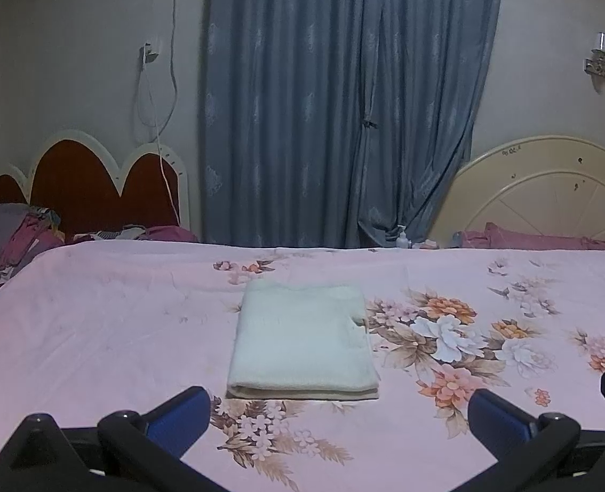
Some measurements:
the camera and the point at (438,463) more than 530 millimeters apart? no
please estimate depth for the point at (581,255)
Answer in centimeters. 93.5 centimeters
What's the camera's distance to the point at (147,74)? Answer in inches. 72.7 inches
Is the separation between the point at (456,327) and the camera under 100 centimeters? yes
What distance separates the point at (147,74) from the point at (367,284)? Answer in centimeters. 175.6 centimeters
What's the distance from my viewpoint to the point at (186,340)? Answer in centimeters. 56.1 centimeters
